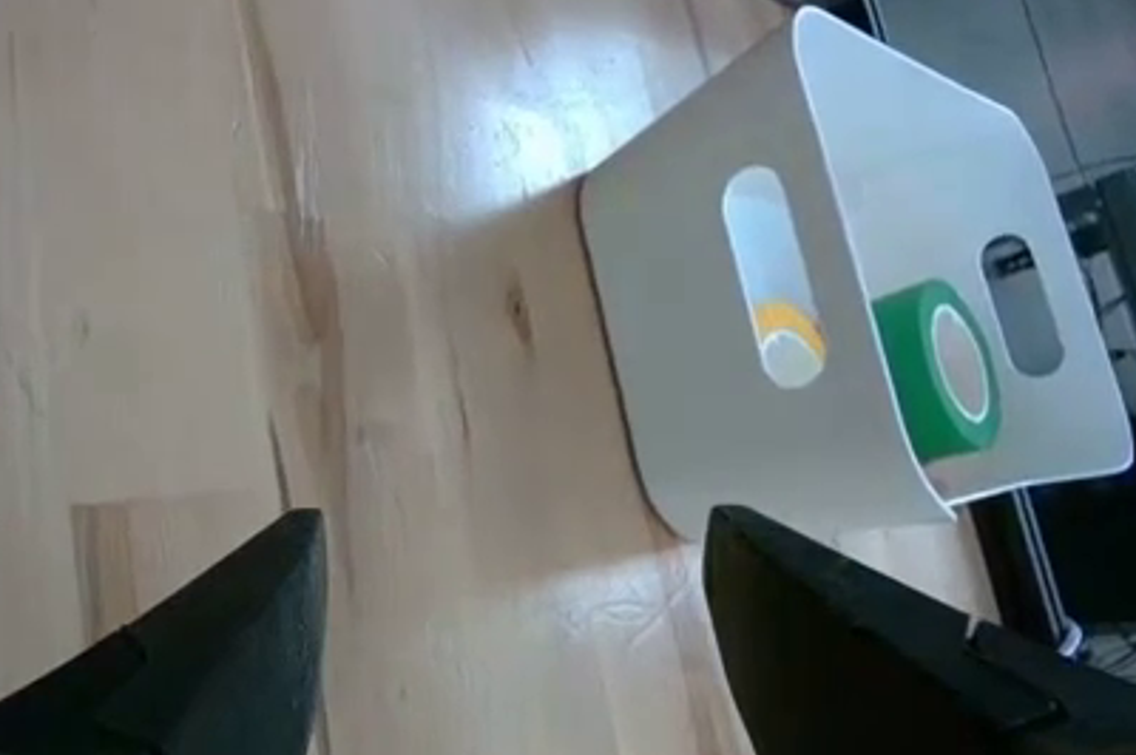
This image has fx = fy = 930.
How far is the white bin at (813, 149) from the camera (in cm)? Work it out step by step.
Actual size ≈ 12.6 cm
Edges: (766, 41), (905, 524)
Size in pixels = √((905 - 766)² + (524 - 41)²) = 503 px
Distance from the camera = focal length × actual size / size in pixels = 930 × 12.6 / 503 = 23.3 cm
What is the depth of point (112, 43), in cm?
19.9
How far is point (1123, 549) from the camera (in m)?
2.289
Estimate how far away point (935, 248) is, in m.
0.379
